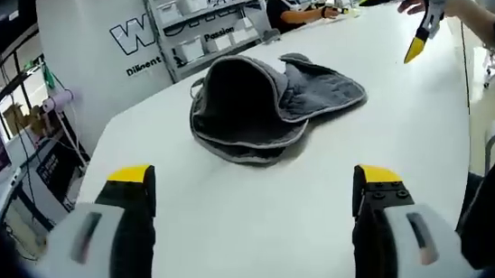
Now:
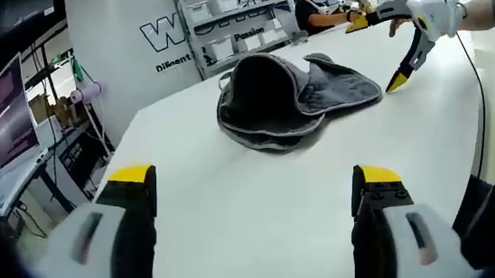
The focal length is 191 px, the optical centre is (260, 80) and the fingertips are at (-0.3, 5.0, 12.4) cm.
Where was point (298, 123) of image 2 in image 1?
[280, 132]
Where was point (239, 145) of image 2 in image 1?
[217, 158]
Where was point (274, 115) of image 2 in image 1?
[253, 124]
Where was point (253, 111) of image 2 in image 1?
[230, 120]
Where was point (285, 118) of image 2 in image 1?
[266, 127]
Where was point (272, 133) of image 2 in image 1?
[252, 144]
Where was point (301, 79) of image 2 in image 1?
[280, 83]
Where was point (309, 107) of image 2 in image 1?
[290, 113]
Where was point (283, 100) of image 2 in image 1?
[262, 107]
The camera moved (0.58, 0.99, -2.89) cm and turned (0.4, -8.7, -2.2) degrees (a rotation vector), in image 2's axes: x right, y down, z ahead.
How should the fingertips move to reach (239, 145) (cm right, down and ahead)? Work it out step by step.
Same point in image 1: (217, 158)
Lens distortion: too large to triangulate
Estimated depth ≈ 31.5 cm
Right of the camera ≈ -3.6 cm
Down from the camera ≈ 11.3 cm
From the fingertips = (right, down, depth) - fingertips = (-3.6, 11.3, 31.5) - (-0.3, 5.0, 12.4) = (-3.3, 6.3, 19.1) cm
Between the fingers? no
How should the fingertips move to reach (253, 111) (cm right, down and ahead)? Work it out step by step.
Same point in image 1: (230, 120)
Lens distortion: small
Corrected for the turn = (230, 120) rotated by (-0.4, 8.7, 2.2) degrees = (258, 120)
Shift in y = 120 - 111 = 9 px, too small to triangulate
Estimated depth ≈ 35.9 cm
Right of the camera = (x - centre x) × depth / focal length = (253 - 260) × 35.9 / 191 = -1.3 cm
Down from the camera = (y - centre y) × depth / focal length = (111 - 80) × 35.9 / 191 = 5.8 cm
From the fingertips = (right, down, depth) - fingertips = (-1.3, 5.8, 35.9) - (-0.3, 5.0, 12.4) = (-1.0, 0.8, 23.5) cm
Between the fingers? no
